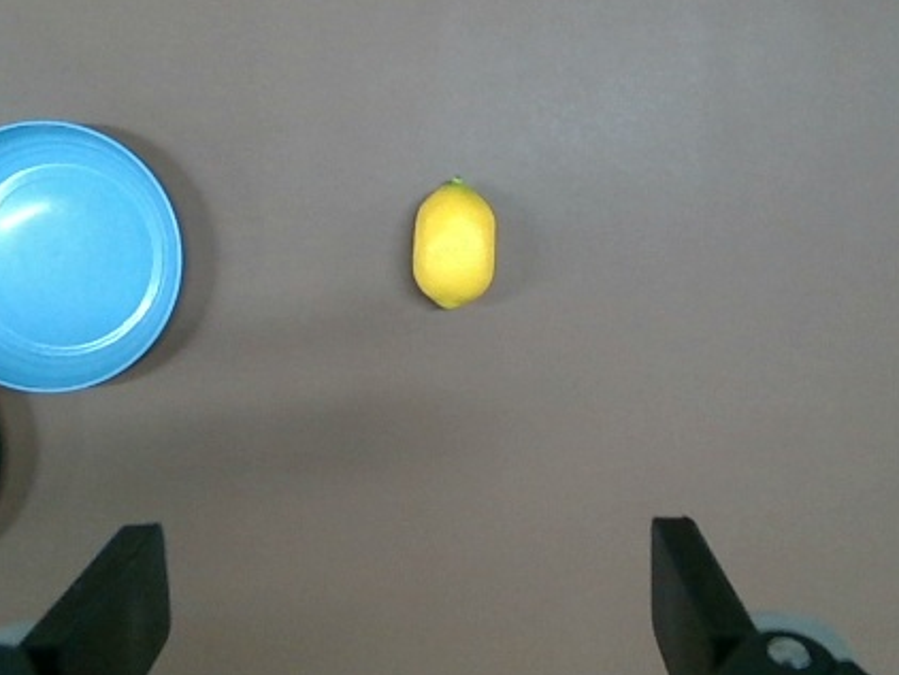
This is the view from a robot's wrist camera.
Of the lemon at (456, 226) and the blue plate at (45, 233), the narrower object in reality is the lemon.
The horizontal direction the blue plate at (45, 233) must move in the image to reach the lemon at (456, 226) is right.
